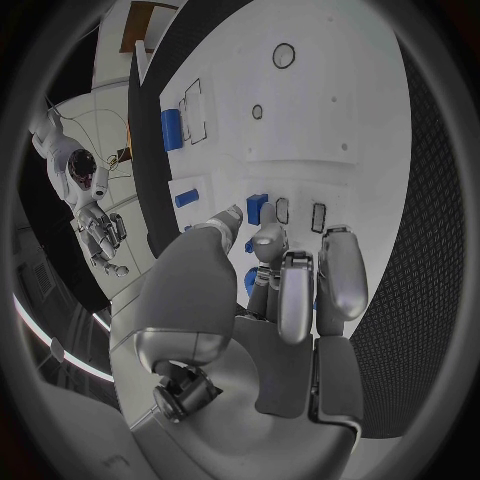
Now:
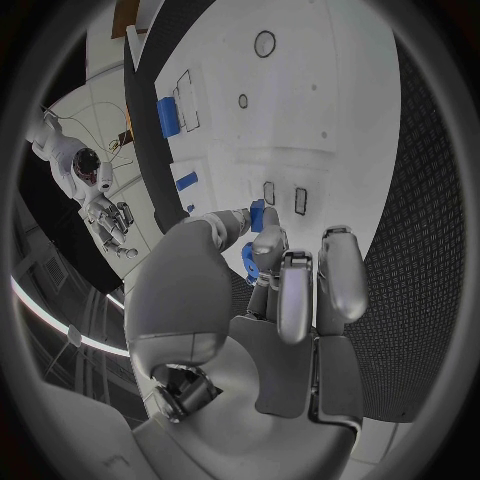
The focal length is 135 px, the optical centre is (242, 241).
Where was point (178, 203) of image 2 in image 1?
[174, 224]
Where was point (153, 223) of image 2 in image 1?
[145, 246]
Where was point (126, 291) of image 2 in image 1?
[113, 313]
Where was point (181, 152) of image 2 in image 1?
[182, 168]
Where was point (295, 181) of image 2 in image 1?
[313, 196]
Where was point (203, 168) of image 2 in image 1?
[206, 185]
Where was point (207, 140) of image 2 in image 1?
[212, 155]
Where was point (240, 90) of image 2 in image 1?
[255, 101]
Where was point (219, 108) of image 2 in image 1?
[229, 120]
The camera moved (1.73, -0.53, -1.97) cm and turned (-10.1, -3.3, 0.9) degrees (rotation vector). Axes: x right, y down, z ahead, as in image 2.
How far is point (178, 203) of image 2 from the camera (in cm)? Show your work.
Same point in image 1: (174, 224)
Lens distortion: too large to triangulate
Depth by eye: about 40.7 cm
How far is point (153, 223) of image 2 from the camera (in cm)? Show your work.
Same point in image 1: (145, 246)
Lens distortion: too large to triangulate
Depth by eye: about 165.5 cm
